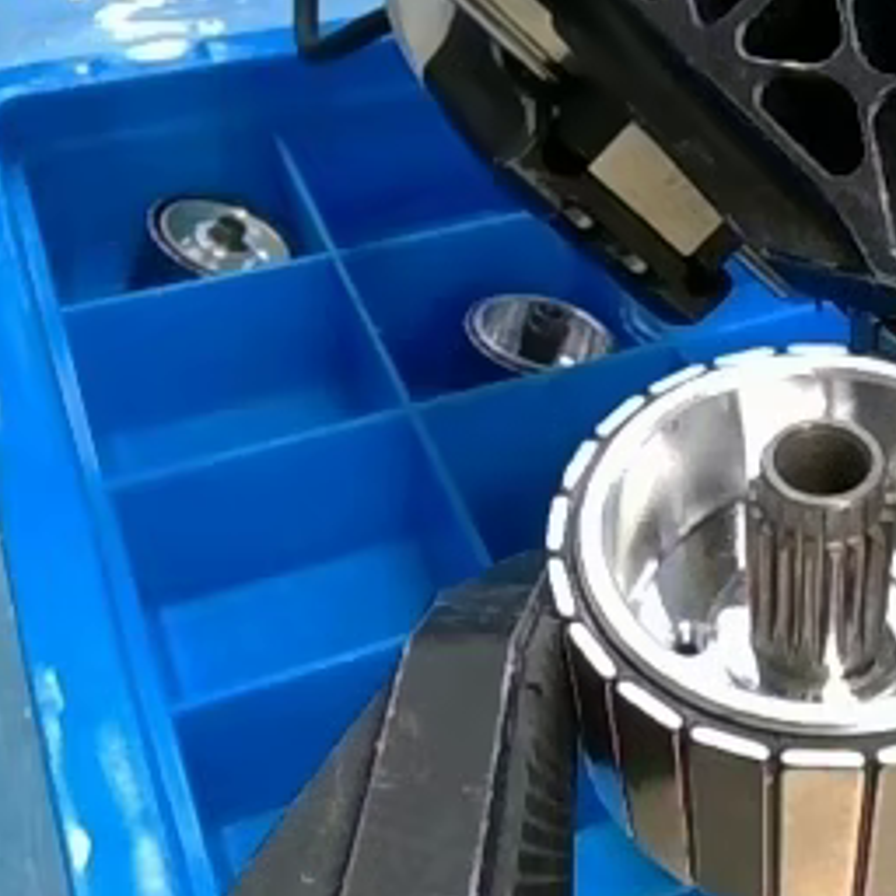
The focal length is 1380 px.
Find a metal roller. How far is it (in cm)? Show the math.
Pixel: (827, 638)
Endpoints: (702, 887), (895, 362)
Apparent size = sqrt((895 - 702)**2 + (887 - 362)**2) = 559 px
Actual size ~ 3.8 cm
Depth = focal length * actual size / apparent size = 1380 * 3.8 / 559 = 9.4 cm
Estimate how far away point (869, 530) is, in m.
0.087
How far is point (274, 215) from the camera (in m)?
0.306
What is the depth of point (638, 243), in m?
0.150
